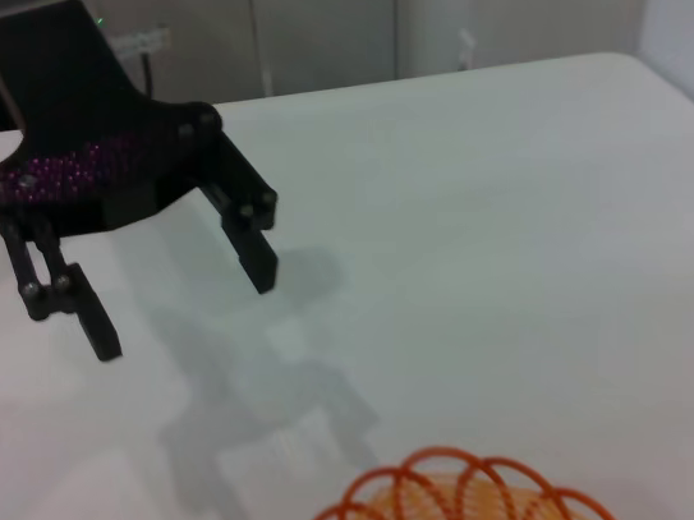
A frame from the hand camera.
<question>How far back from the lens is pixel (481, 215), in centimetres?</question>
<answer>49.8</answer>
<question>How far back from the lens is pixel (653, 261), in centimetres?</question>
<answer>45.9</answer>
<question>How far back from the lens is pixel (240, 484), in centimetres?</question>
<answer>33.9</answer>
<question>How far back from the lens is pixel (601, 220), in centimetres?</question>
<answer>49.3</answer>
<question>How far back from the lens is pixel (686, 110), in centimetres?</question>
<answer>60.9</answer>
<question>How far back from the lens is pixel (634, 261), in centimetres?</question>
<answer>45.9</answer>
